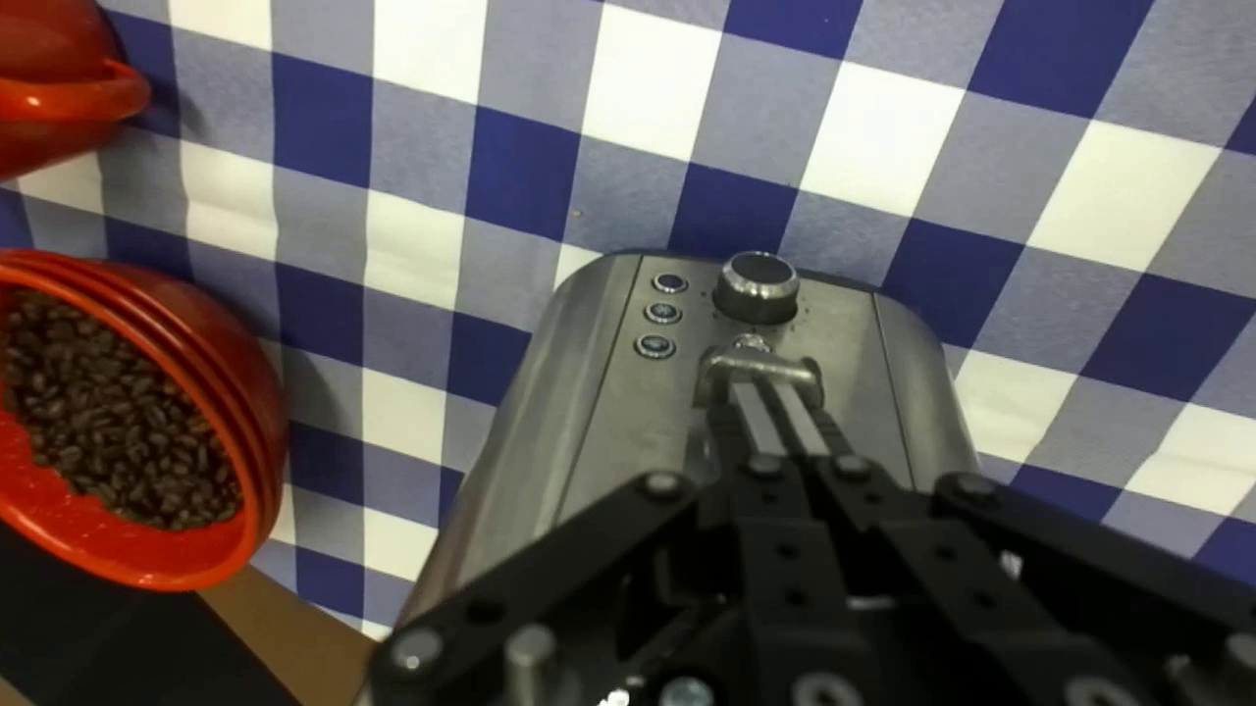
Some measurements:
the red bowl at x=230, y=354 to the lever at x=759, y=369 dist: 0.216 metres
true width of the round dial at x=757, y=289: 0.025 metres
farther item, the round dial at x=757, y=289 vs the red bowl at x=230, y=354: the red bowl
